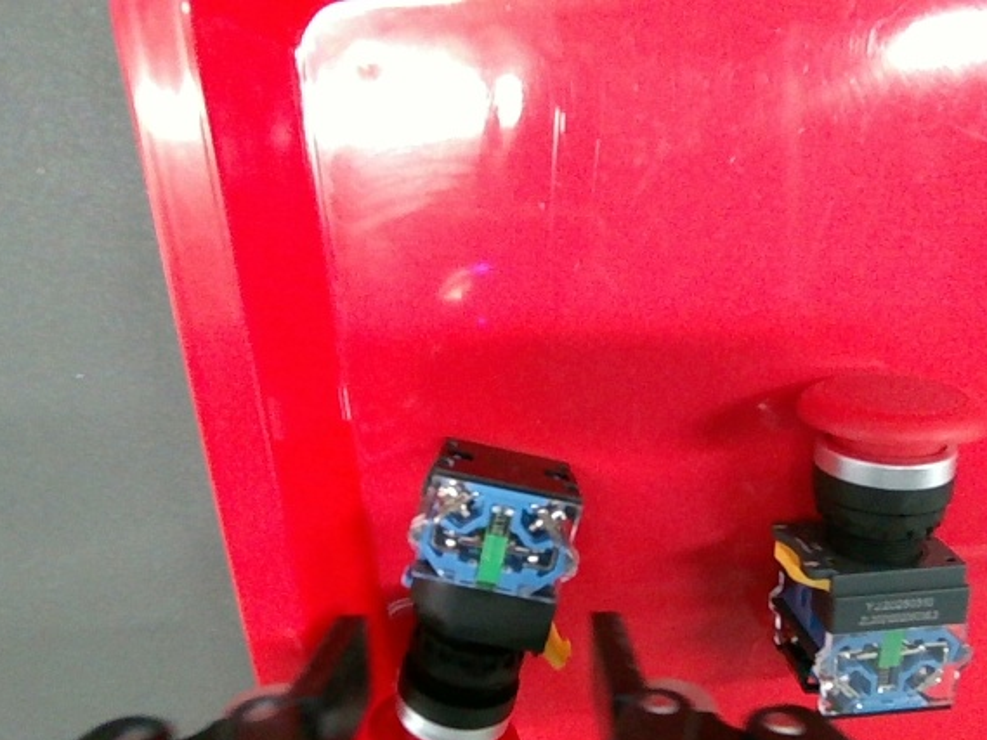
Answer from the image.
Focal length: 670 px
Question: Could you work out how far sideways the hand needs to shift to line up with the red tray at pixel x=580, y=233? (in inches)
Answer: 0.9 inches right

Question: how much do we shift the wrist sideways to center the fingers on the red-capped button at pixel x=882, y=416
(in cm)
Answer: 8.7 centimetres right

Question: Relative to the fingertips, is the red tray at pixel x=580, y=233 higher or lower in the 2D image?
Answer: higher

